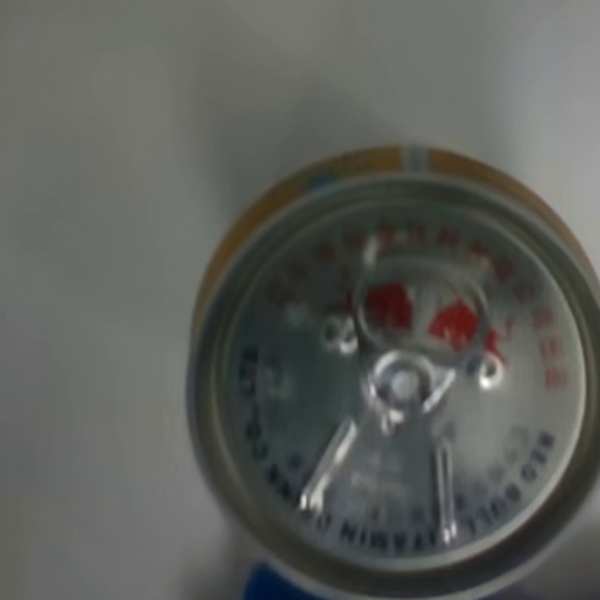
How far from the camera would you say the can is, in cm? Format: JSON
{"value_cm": 14.1}
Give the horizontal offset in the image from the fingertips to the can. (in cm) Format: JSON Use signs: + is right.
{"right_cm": 0.3}
